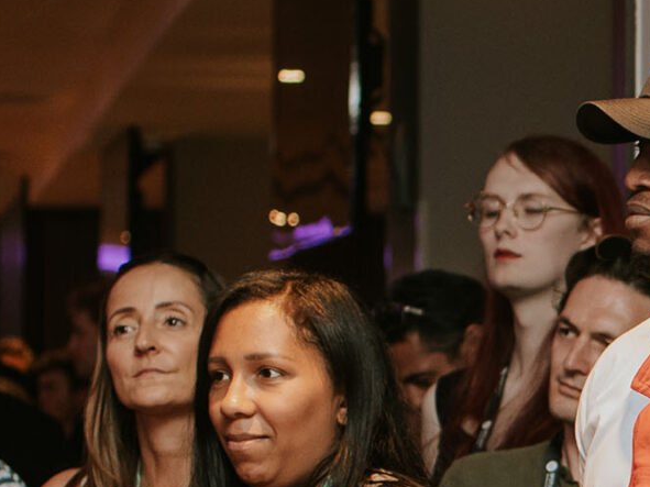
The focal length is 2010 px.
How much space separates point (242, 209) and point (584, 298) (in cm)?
1019

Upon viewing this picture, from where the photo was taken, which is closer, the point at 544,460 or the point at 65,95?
the point at 544,460

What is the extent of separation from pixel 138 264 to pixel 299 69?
424 centimetres

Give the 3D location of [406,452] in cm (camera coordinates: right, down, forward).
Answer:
(11, 29, 281)

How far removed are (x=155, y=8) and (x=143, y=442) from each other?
7002mm

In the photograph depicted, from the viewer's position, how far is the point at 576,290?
3.40 m

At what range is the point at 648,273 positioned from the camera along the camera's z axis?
2.68 meters

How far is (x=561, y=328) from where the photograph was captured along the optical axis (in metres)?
3.42

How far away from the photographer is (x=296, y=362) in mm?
2718

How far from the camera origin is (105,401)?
3546mm

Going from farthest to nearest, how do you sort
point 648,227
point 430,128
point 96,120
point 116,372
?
point 96,120, point 430,128, point 116,372, point 648,227

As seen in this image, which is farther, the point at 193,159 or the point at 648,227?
the point at 193,159

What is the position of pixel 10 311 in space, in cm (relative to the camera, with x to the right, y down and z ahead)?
(-281, 64, 1902)

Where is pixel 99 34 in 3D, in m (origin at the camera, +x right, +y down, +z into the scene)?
(-1.22, -1.15, 11.61)

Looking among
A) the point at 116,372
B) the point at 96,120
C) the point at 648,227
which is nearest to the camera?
the point at 648,227

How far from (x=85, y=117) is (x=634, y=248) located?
10714 mm

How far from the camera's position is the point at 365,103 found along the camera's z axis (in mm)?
7054

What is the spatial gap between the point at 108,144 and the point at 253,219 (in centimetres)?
128

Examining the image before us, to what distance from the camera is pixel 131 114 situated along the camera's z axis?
12.7m

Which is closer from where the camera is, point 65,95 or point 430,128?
point 430,128

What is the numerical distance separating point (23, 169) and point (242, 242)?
487 cm

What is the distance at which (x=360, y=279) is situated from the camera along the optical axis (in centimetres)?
712

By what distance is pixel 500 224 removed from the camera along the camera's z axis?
12.3 feet
